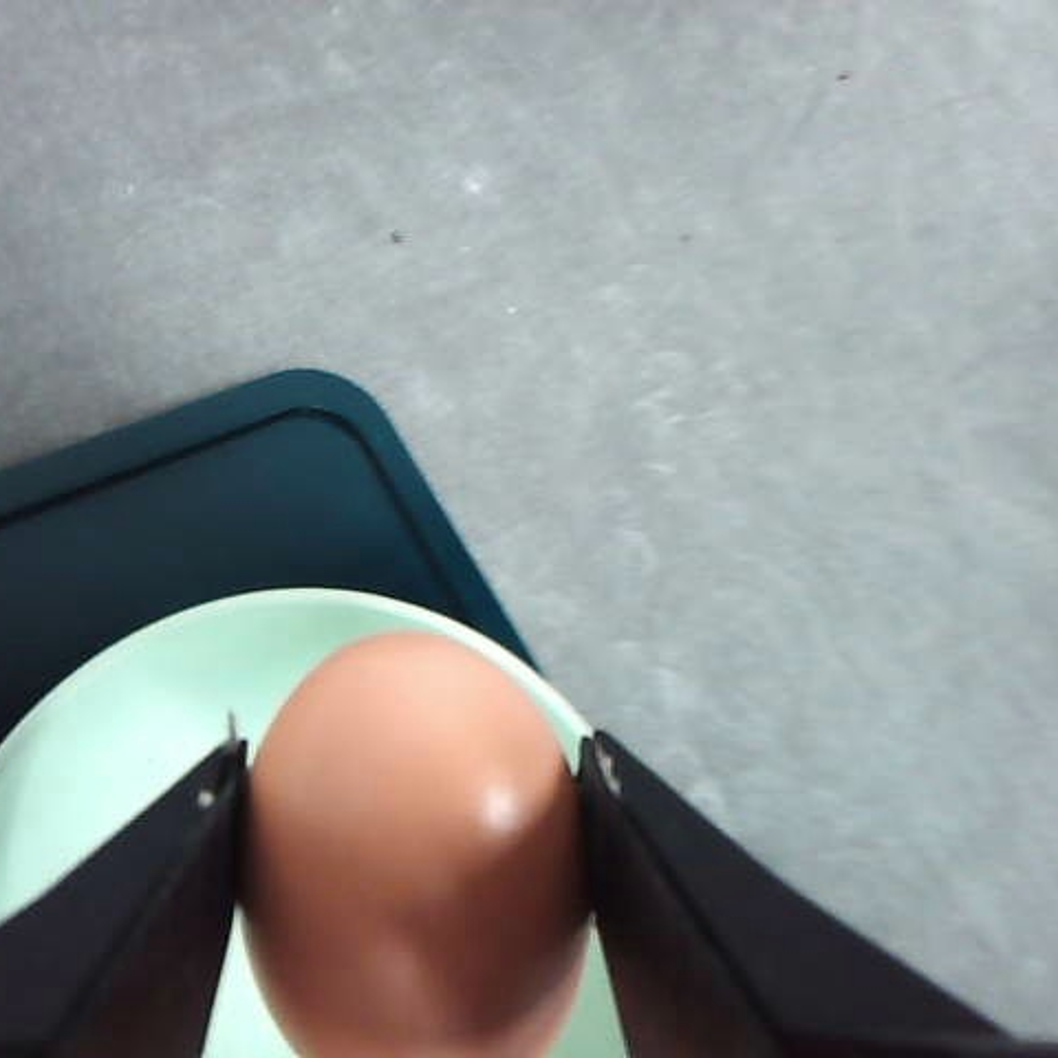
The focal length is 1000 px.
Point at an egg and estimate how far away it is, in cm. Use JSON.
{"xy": [411, 854], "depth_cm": 10.3}
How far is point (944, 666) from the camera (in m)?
0.317
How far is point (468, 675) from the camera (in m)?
0.113
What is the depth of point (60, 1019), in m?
0.072
